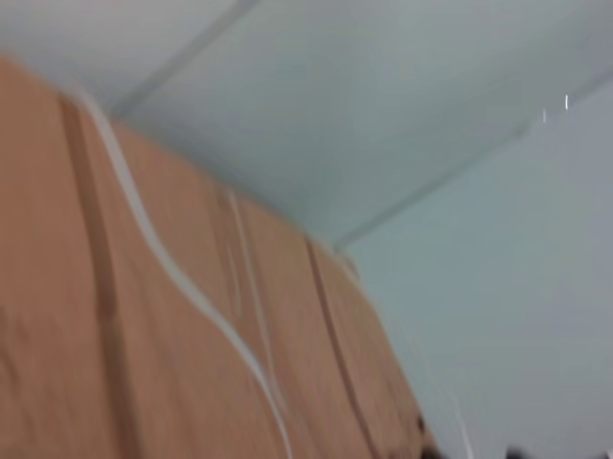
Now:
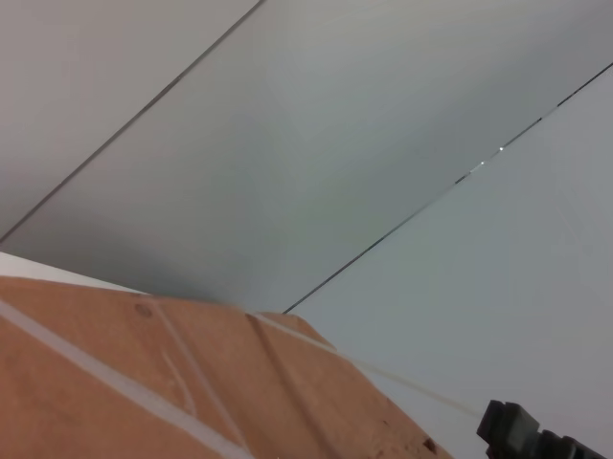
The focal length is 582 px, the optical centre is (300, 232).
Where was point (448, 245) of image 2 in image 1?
[529, 189]
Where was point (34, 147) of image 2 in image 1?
[136, 54]
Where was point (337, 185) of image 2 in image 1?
[422, 118]
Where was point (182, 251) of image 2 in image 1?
[262, 172]
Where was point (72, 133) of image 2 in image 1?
[173, 43]
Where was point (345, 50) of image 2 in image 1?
out of view
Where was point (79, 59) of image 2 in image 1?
out of view
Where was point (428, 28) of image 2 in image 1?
out of view
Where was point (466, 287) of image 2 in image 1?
[543, 232]
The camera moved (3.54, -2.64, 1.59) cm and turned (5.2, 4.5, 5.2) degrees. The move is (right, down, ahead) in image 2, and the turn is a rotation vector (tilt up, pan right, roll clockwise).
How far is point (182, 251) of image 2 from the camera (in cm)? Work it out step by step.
In image 1: (262, 172)
Lens distortion: small
With the camera's turn undone = (262, 172) rotated by (-5.2, -4.5, -5.2) degrees = (213, 230)
Shift in x = 213 - 182 = 31 px
Pixels from centre = 213 - 300 = -87 px
Depth = (focal length * move right - pixels from centre * move ahead) / shift = (582 * 3.54 - (-87) * 1.59) / 31 = (2060.28 - (-138.33)) / 31 = 2198.61 / 31 = 70.9 cm
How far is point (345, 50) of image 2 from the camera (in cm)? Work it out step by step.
In image 1: out of view, so can't triangulate
Depth by eye ~ 61.5 cm
